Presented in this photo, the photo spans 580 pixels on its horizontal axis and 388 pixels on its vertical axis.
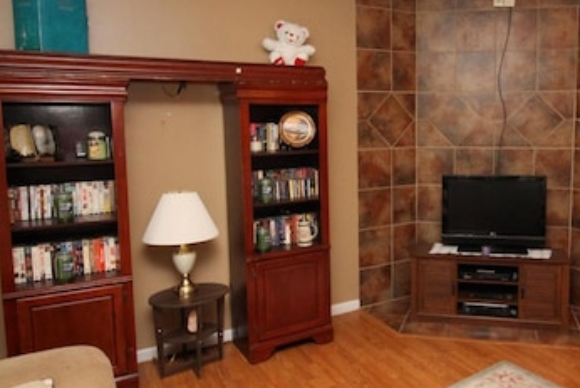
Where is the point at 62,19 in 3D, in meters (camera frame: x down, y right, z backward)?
(-0.89, -1.13, -2.97)

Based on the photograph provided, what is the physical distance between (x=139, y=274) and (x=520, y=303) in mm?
2631

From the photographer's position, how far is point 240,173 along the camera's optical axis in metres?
3.41

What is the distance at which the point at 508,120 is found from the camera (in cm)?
402

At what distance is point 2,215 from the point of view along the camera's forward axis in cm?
294

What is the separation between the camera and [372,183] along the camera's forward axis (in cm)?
420

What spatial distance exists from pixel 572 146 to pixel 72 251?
3.49 metres

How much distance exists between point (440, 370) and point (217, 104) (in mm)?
2227

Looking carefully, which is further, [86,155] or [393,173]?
[393,173]

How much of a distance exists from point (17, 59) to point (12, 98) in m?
0.19

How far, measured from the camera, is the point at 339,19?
3913 millimetres

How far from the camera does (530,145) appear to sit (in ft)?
13.0

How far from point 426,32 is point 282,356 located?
8.85ft

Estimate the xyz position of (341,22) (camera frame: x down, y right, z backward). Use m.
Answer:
(-1.27, 0.39, -3.92)

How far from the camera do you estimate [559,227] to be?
3.96 m

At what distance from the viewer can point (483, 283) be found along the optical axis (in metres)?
3.81

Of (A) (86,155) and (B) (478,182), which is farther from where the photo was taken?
(B) (478,182)

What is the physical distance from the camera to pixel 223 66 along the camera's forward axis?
3256 mm

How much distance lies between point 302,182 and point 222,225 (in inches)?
24.2

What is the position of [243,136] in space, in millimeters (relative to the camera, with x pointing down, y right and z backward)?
(-346, -258, -3318)

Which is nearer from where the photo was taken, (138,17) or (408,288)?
(138,17)
